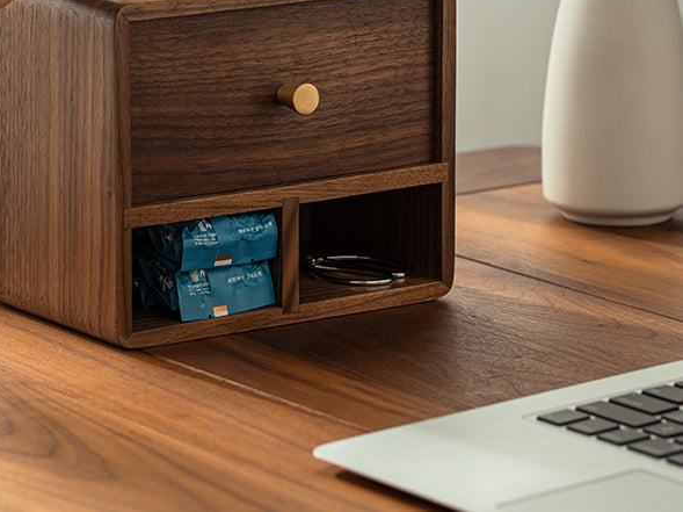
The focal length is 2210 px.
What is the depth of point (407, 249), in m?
1.220
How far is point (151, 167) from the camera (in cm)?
110.2
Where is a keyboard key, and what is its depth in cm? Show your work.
Location: (618, 413)
Endpoints: (579, 405), (654, 422)
Size in pixels = sqrt((654 - 579)^2 + (422 - 405)^2) = 77 px
True size: about 3.4 cm
Distance from the camera = focal length * true size / size in pixels = 2210 * 3.4 / 77 = 97.6 cm
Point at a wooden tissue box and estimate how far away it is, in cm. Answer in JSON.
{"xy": [216, 134], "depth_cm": 112.3}
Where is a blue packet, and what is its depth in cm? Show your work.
Location: (216, 240)
Endpoints: (135, 232), (277, 236)
Size in pixels = sqrt((277 - 135)^2 + (236 - 232)^2) = 142 px
True size: about 7.3 cm
Distance from the camera = focal length * true size / size in pixels = 2210 * 7.3 / 142 = 113.6 cm
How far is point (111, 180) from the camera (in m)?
1.084
